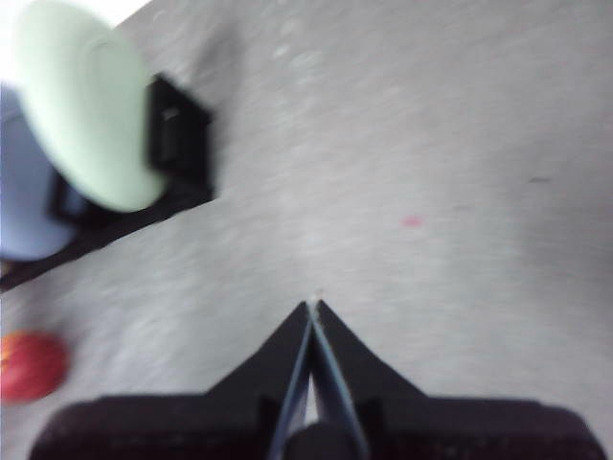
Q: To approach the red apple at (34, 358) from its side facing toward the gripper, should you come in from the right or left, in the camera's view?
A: Right.
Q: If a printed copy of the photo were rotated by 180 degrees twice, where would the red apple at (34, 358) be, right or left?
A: Left.
